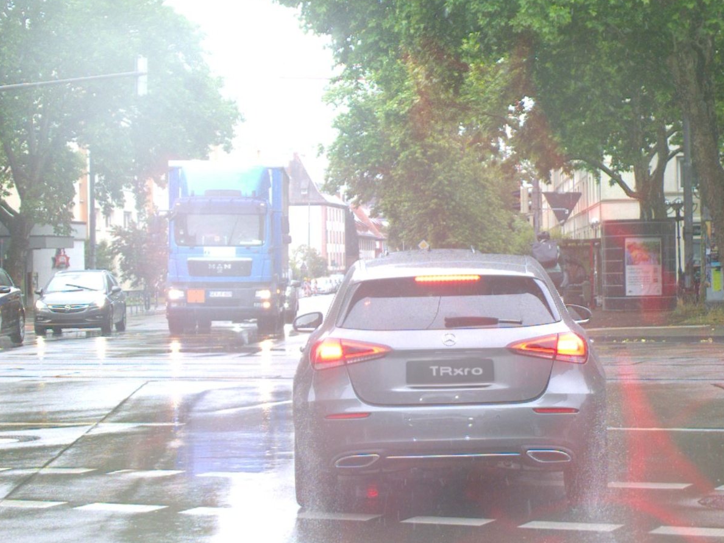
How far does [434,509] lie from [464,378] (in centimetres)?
71

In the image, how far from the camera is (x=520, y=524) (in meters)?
11.0

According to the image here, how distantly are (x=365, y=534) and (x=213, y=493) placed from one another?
32.8 inches

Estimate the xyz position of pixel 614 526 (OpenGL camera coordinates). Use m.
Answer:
(1.32, -1.32, -10.83)

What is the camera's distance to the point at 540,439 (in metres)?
11.0

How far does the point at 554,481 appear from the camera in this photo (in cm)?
1141

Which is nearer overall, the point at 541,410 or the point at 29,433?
the point at 541,410

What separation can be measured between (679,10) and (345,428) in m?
39.9

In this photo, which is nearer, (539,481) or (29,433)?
(539,481)

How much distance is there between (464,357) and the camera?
36.3 ft

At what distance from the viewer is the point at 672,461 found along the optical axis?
1094cm

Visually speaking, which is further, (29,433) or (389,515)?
(29,433)

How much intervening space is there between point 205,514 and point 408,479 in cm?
140

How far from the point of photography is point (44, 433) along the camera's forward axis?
17675mm

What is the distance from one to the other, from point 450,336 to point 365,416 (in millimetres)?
620

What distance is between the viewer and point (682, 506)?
35.8 ft

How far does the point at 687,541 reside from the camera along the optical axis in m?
10.7

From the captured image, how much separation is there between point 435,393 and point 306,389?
2.24ft

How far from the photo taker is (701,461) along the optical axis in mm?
10864

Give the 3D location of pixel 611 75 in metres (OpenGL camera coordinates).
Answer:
(8.12, 6.34, -67.80)

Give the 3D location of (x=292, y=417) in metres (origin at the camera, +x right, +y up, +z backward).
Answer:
(-0.37, -0.77, -11.06)
